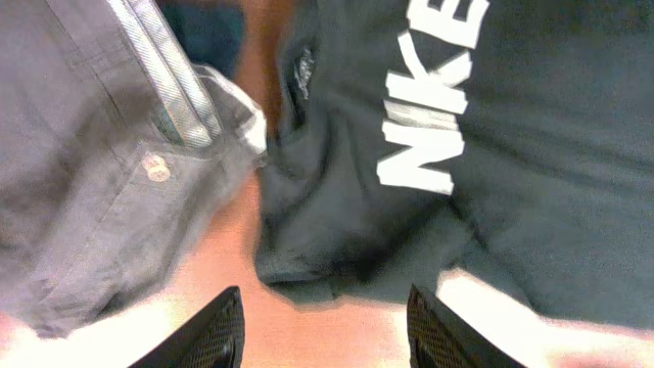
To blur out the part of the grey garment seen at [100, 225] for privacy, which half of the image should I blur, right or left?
left
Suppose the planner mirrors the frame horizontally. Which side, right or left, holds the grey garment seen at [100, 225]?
right
